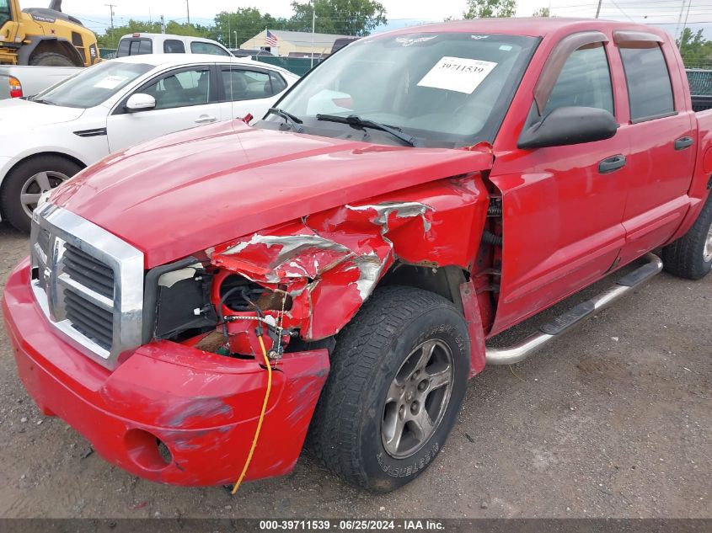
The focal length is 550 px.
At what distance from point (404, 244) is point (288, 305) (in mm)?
531

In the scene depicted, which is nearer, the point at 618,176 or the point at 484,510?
the point at 484,510

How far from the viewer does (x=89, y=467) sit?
7.72 ft

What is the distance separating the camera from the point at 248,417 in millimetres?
1655

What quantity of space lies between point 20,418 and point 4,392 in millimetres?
271

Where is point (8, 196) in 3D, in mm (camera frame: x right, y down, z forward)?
(-3129, -629, 4934)

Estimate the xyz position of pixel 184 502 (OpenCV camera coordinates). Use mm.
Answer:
(-685, 945, 2197)

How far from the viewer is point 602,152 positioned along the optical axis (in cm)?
284

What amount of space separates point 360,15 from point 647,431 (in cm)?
8118

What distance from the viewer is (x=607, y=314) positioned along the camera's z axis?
404 centimetres

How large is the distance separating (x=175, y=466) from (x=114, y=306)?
1.69ft

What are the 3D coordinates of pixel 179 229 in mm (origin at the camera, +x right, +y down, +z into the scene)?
(-550, -116, 1715)

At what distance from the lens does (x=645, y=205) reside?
133 inches

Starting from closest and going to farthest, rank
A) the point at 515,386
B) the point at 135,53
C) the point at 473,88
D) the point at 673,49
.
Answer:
the point at 473,88
the point at 515,386
the point at 673,49
the point at 135,53

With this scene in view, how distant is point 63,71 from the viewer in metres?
8.70

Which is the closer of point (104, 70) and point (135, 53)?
point (104, 70)

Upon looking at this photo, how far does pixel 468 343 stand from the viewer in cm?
238

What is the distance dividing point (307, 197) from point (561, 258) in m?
1.56

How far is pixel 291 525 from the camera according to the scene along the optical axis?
6.93ft

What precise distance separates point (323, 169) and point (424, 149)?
528 millimetres

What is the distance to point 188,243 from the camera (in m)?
1.69

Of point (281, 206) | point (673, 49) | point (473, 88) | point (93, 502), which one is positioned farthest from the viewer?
point (673, 49)

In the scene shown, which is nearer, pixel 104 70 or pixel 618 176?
pixel 618 176
